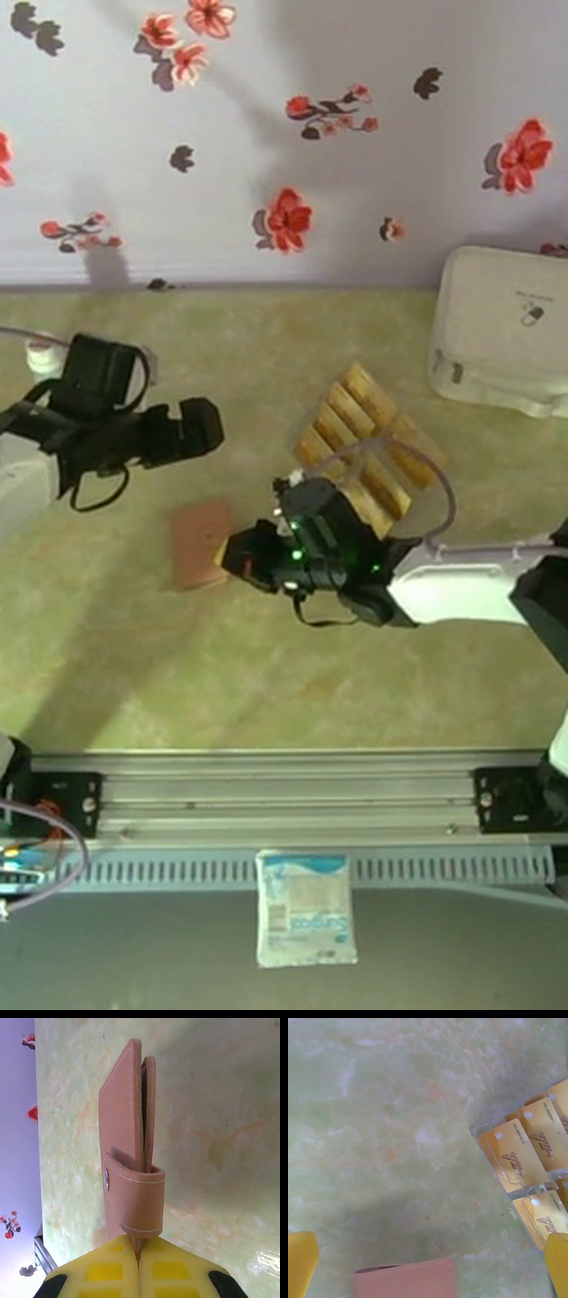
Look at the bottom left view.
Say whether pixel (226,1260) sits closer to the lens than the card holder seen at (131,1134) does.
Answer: no
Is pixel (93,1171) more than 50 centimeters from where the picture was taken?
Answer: no
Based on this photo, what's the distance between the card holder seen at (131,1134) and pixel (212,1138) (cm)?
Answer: 8 centimeters
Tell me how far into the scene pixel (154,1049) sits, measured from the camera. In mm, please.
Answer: 182 millimeters
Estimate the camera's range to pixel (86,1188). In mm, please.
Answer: 303 millimeters
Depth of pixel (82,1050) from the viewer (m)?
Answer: 0.29 meters
